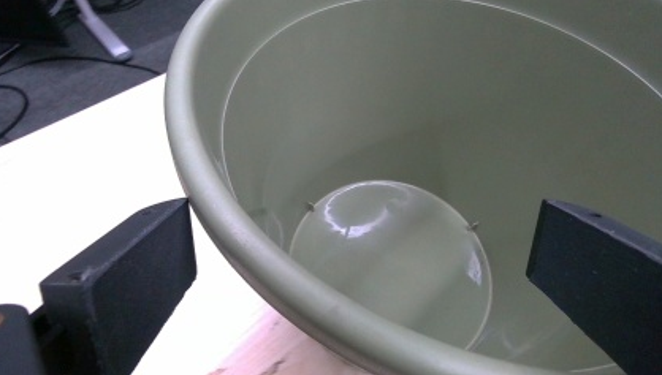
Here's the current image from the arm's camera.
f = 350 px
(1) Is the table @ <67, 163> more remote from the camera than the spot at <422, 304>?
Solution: Yes.
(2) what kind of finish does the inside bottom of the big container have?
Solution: smooth and shiny
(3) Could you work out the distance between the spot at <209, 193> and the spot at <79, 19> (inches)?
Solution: The vector from the spot at <209, 193> to the spot at <79, 19> has a length of 83.1 inches.
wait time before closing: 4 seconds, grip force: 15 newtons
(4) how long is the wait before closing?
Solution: 4 seconds
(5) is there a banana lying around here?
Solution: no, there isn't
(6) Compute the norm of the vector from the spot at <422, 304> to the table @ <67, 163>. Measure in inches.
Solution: Going straight from the spot at <422, 304> to the table @ <67, 163> covers 13.8 inches.
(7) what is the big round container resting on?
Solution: a table
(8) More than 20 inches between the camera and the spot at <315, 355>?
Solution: No.
